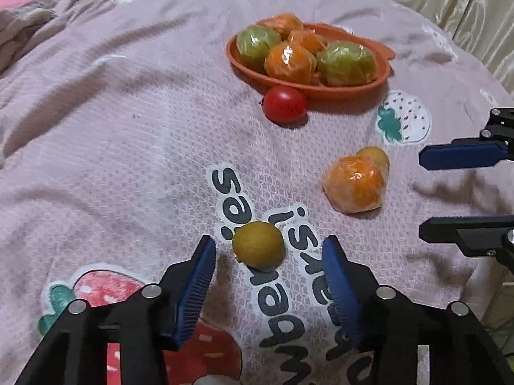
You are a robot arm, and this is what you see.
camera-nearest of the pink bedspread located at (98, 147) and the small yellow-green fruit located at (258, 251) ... small yellow-green fruit
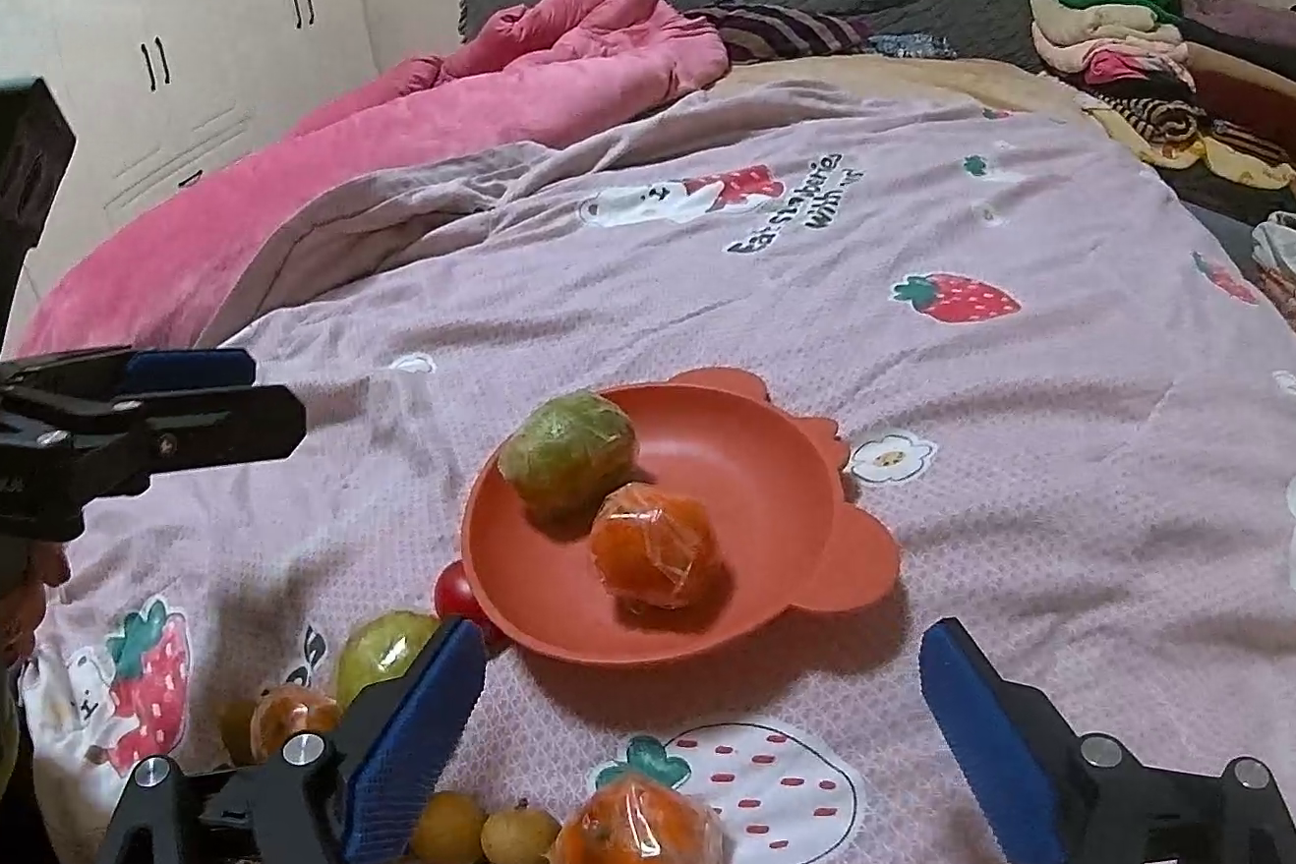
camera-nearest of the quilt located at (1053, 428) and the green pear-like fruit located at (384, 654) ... green pear-like fruit
